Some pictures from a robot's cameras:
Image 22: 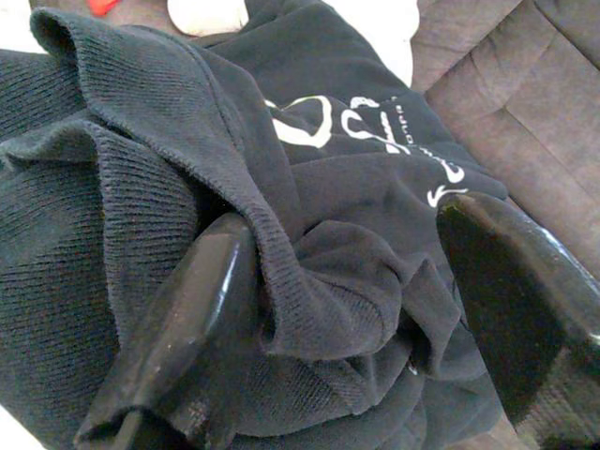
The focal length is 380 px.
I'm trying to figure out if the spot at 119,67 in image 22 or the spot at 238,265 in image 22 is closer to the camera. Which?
spot at 238,265 in image 22

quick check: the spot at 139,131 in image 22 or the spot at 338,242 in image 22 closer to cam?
spot at 139,131 in image 22

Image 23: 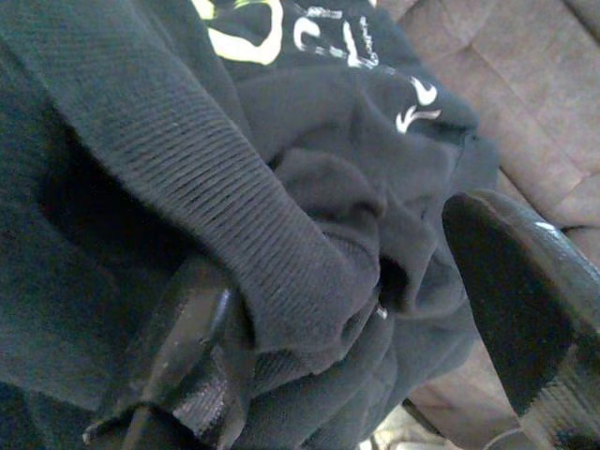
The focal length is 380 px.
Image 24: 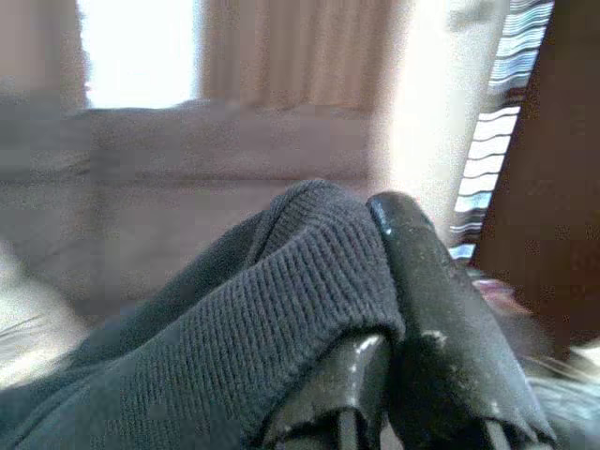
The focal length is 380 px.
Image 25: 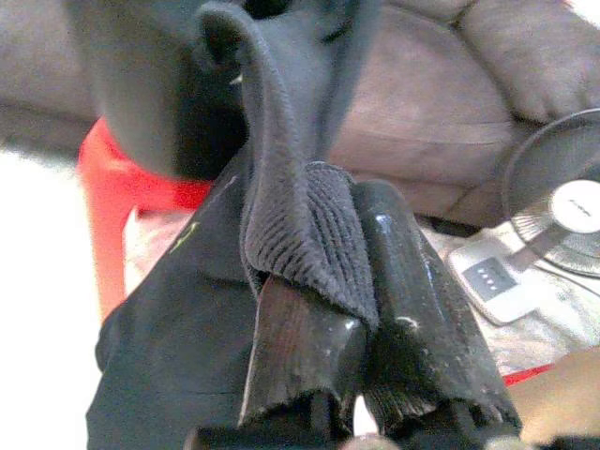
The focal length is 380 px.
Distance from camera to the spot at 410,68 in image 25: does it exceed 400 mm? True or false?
true

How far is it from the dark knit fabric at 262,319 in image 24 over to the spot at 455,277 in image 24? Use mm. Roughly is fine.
34

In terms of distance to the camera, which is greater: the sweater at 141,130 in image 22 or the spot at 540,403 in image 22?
sweater at 141,130 in image 22

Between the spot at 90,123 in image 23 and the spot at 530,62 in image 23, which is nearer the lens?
spot at 90,123 in image 23

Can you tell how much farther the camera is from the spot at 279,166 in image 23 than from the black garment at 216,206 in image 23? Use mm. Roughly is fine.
38

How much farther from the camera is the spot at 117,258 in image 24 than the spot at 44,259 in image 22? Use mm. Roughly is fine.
805

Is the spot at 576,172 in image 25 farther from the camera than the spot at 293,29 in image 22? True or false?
true

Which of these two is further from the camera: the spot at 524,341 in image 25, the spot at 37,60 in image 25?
spot at 524,341 in image 25

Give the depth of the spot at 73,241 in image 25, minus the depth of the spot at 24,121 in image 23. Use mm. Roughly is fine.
788

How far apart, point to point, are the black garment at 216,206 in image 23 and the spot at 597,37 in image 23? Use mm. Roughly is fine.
1013

